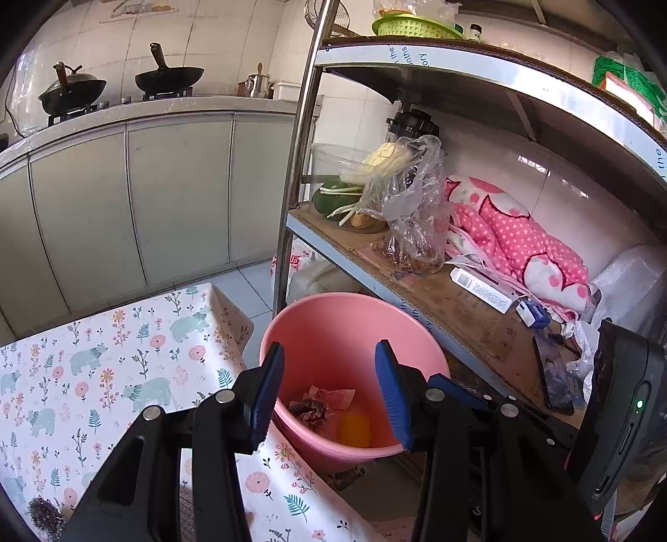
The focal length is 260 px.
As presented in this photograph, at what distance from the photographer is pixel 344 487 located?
33.4 cm

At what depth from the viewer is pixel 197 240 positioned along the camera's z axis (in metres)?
0.94

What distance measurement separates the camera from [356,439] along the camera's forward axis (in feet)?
1.26

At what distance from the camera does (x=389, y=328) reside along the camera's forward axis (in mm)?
371

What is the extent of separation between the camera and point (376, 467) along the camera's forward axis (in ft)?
1.23

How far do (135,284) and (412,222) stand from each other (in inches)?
40.59

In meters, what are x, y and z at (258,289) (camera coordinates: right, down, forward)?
(-0.326, 0.025, 1.119)

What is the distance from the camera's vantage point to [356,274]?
480 millimetres

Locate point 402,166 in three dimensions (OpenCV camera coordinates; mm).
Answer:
(125, -206, 411)

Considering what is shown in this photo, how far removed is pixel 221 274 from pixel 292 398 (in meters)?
0.90

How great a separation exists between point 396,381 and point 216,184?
99.5 centimetres

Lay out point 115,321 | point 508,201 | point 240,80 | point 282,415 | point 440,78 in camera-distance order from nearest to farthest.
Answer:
point 282,415 < point 115,321 < point 440,78 < point 508,201 < point 240,80

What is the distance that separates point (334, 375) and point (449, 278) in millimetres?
275

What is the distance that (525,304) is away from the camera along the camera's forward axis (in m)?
0.39

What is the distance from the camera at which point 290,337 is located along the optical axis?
1.056ft

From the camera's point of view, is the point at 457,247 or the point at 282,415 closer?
the point at 282,415

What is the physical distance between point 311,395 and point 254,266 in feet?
3.03

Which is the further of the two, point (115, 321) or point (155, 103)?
point (155, 103)

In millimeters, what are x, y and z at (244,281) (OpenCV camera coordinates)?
(-403, -9, 1137)

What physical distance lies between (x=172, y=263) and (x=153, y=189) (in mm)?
327

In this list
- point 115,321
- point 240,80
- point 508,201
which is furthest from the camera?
point 240,80

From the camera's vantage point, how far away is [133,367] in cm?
23.1

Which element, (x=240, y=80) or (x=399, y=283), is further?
(x=240, y=80)
